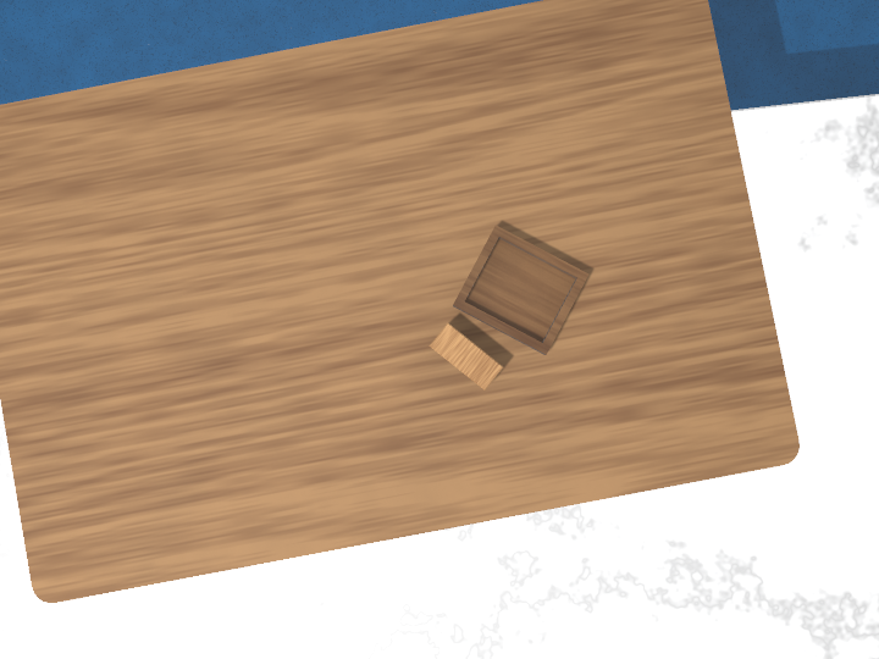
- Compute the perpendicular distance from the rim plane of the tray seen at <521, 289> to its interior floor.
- 0.8 centimeters
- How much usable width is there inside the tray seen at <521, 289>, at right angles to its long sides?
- 5.6 centimeters
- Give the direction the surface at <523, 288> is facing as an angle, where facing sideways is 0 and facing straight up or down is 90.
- 90°
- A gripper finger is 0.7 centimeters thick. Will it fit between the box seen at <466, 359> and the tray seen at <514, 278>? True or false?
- True
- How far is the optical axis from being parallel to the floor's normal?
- 2°
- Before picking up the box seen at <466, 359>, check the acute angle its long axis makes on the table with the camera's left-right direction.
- 39°
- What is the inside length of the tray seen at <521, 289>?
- 6.7 centimeters
